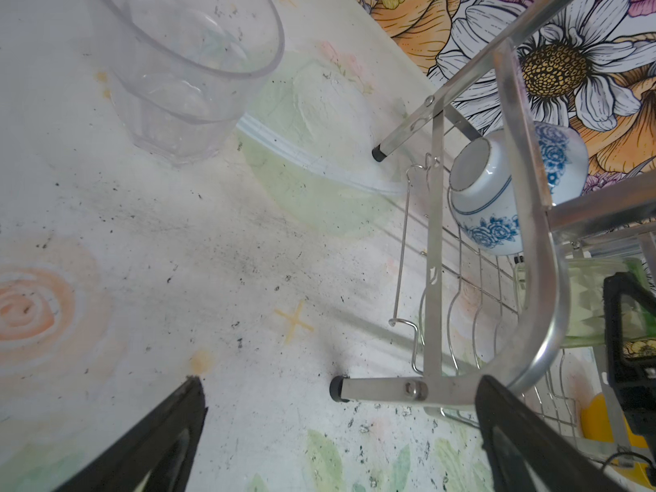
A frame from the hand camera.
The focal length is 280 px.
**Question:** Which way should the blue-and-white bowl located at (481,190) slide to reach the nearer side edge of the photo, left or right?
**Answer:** right

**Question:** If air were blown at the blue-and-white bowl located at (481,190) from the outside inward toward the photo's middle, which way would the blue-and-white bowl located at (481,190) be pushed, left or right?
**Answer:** left

